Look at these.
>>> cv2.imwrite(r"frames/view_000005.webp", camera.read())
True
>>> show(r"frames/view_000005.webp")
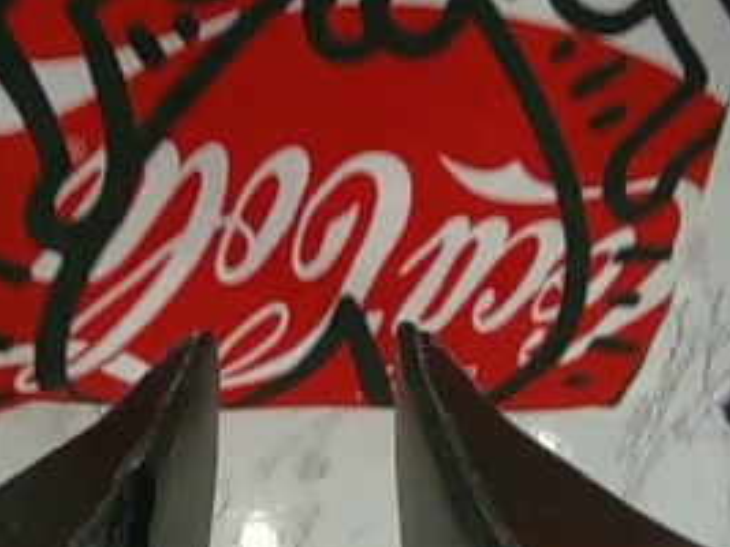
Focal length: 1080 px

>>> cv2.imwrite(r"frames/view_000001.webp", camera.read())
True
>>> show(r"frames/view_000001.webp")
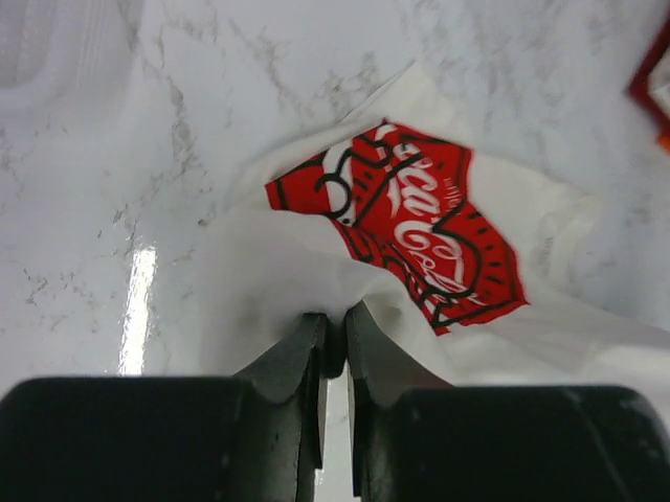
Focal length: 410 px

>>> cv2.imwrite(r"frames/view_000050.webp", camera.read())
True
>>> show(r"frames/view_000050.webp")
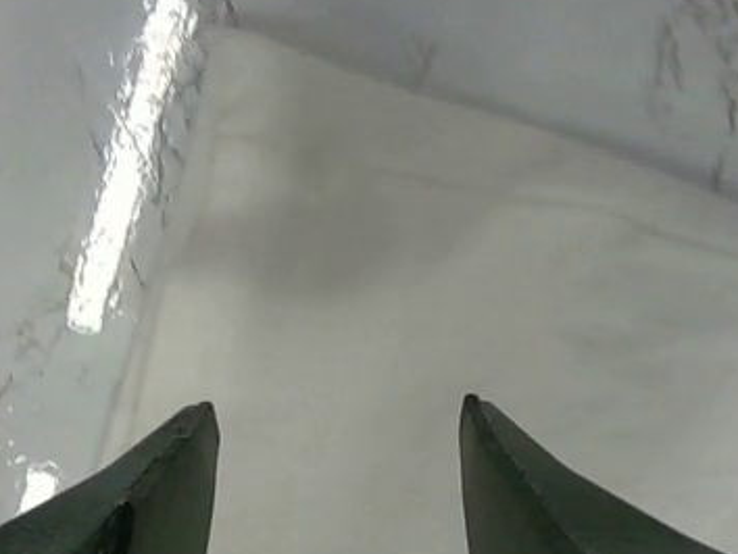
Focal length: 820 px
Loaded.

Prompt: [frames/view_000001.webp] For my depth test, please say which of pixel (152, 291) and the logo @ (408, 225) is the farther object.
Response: The logo @ (408, 225) is further.

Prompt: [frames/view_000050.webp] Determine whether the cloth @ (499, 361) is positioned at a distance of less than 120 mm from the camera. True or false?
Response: false

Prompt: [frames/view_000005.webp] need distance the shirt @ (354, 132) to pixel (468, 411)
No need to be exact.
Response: It comes to 185 mm.

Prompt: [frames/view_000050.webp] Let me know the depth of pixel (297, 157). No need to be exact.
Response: I'd estimate 180 mm.

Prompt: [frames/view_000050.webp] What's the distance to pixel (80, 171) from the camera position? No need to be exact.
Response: Close to 180 mm.

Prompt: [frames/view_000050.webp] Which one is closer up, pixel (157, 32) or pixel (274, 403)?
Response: Pixel (157, 32) is in front.

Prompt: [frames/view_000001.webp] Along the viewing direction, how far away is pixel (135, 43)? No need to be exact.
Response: Somewhere near 364 mm.

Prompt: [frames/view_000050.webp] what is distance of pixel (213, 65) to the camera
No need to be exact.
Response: Around 171 mm.

